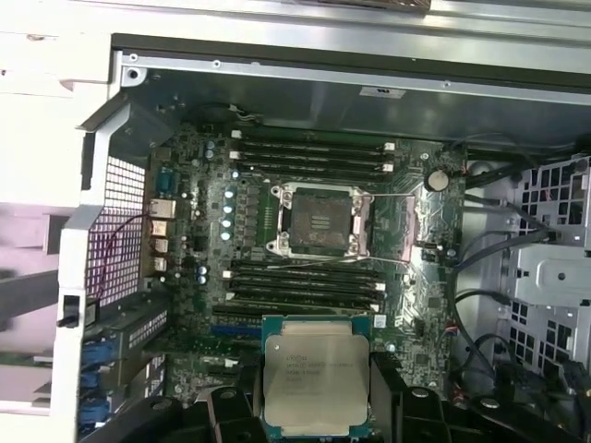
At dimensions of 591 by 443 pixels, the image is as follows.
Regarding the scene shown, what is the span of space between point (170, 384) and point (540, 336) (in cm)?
35.9

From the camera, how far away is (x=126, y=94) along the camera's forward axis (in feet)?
0.740

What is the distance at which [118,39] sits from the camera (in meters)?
0.214

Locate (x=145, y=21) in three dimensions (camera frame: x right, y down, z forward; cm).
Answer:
(-15.9, -21.7, 38.4)

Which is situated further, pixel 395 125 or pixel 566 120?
pixel 395 125

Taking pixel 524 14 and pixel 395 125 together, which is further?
pixel 524 14

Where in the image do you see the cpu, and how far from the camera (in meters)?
(316, 374), 0.144 meters

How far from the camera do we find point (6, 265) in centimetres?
37.8

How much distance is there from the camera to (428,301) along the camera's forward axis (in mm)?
369

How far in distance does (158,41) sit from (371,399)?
0.222 m

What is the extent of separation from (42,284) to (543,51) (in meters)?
0.545

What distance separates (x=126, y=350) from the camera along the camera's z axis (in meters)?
0.268

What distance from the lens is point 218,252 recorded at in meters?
0.366

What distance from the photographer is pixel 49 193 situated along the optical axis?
0.384 meters

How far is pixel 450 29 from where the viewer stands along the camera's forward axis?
38.7cm

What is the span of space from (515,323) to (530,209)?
0.117 meters

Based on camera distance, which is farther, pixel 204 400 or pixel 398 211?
pixel 398 211

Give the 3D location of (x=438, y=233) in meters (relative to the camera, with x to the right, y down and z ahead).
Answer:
(0.145, 0.008, 0.369)

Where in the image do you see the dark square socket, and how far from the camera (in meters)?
(316, 221), 0.365 meters
